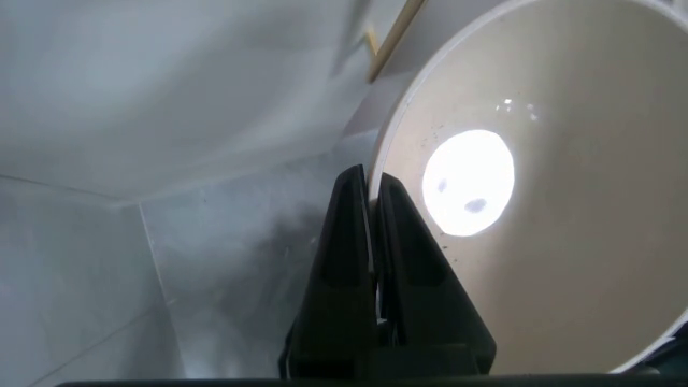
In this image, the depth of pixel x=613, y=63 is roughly 12.8 centimetres.
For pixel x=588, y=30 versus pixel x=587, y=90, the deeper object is pixel x=587, y=90.
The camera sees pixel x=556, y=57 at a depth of 13.3 centimetres.
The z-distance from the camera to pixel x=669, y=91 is 12.5 centimetres.
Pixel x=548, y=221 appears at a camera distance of 16.6 centimetres.
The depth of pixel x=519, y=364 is 14.3 centimetres.
